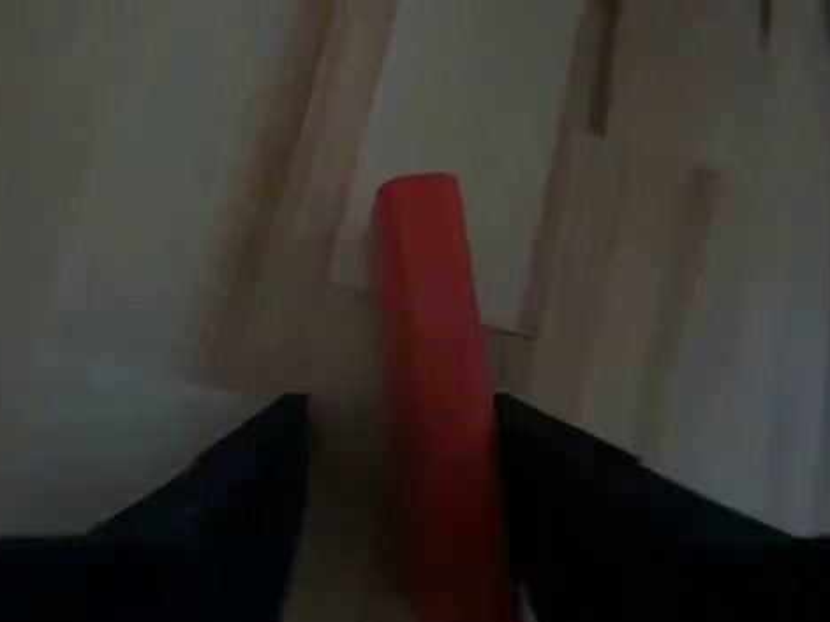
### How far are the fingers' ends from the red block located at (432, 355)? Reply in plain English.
Distance from the claw tips to the red block located at (432, 355) is estimated at 2.3 centimetres.

